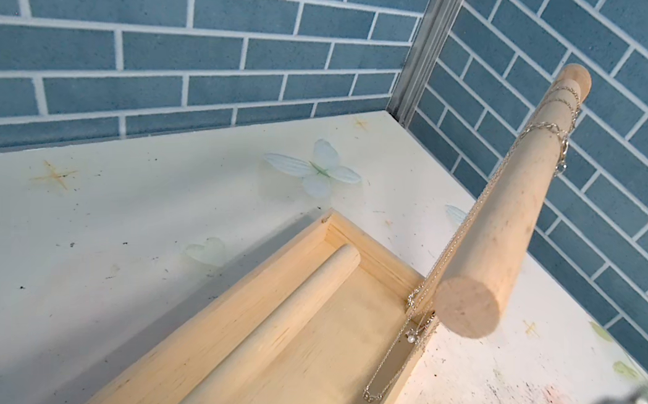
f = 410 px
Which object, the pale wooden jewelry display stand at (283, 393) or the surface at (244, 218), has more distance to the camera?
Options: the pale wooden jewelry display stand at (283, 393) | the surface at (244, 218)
the surface at (244, 218)
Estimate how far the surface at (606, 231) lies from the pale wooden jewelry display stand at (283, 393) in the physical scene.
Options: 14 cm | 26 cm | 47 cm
47 cm
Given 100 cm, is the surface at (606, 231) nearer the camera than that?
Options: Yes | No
Yes
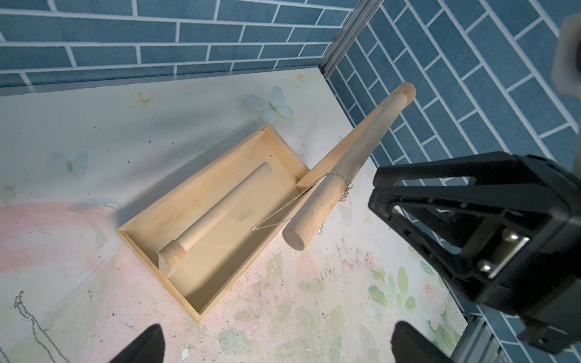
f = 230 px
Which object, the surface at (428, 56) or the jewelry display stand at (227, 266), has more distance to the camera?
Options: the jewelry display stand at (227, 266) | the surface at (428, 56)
the surface at (428, 56)
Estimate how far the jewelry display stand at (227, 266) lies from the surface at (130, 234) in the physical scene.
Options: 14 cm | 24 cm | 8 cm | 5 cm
14 cm
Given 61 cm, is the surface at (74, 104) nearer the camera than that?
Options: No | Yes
Yes
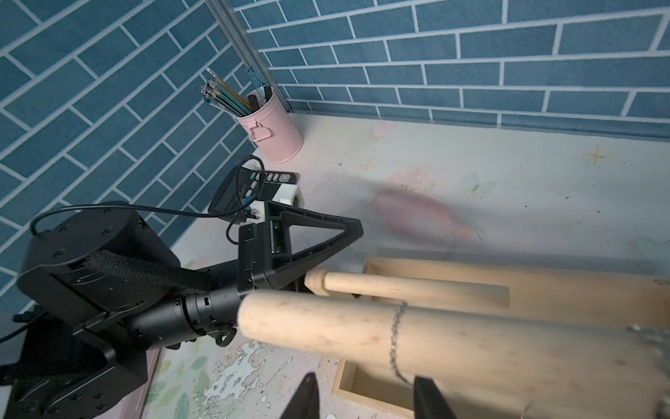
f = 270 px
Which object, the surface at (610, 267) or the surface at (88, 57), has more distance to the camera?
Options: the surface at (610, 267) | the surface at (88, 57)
the surface at (88, 57)
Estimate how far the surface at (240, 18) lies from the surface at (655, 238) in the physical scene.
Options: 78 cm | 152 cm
78 cm
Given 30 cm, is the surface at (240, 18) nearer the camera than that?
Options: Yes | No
No
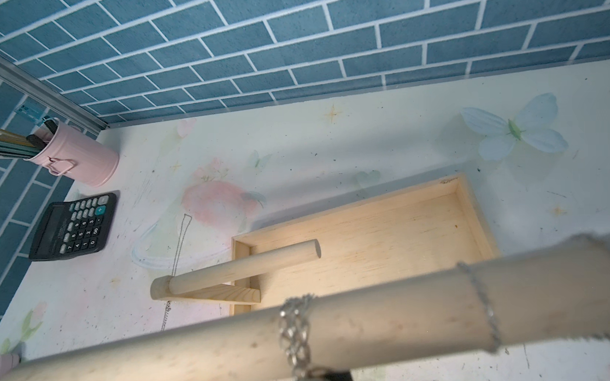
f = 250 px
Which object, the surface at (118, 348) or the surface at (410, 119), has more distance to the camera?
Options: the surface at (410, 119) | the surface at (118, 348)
the surface at (410, 119)
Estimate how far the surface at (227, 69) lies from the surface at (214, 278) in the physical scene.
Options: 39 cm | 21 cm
39 cm
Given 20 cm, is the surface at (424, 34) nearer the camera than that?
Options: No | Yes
No
